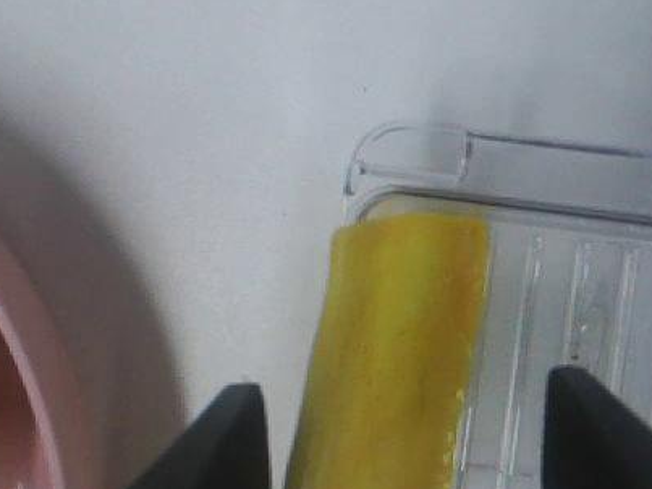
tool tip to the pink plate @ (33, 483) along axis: 6cm.
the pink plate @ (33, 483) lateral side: Left.
